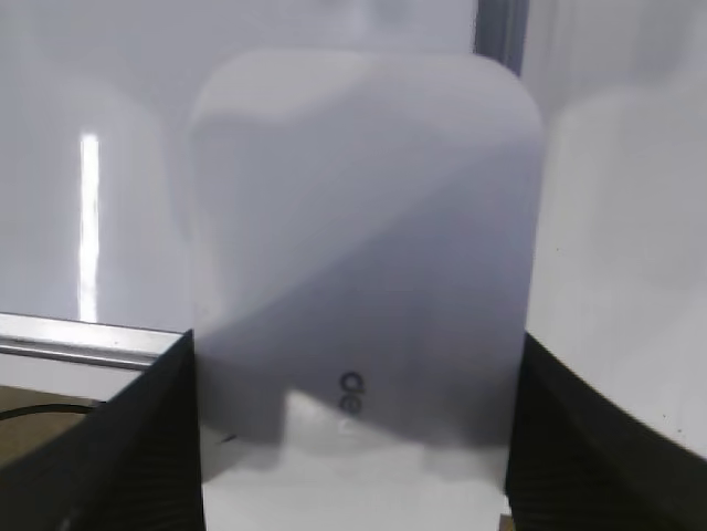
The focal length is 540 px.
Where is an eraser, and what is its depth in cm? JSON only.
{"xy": [365, 245], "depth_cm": 9.4}
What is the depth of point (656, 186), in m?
0.218
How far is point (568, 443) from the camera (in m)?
0.082
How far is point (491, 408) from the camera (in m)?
0.101
